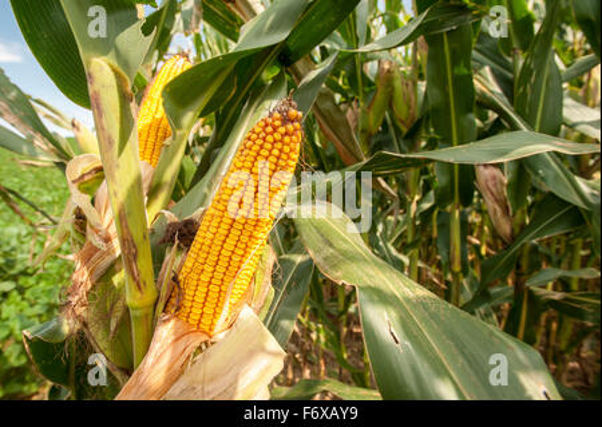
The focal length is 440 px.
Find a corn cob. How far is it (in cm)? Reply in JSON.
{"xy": [238, 222], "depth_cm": 31.4}
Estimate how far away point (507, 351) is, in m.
0.285
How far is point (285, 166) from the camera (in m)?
0.306
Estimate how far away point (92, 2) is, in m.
0.277
